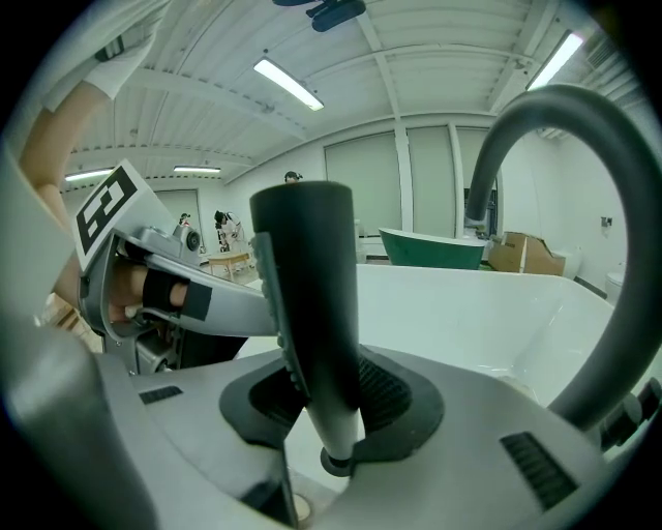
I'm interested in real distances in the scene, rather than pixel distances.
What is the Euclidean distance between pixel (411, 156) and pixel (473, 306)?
302 cm
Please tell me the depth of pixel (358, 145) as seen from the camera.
274 cm
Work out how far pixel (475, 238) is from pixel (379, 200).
202 cm
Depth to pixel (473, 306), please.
54 cm
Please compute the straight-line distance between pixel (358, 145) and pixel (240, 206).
406 cm
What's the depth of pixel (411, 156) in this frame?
241 cm
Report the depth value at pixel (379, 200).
292 cm
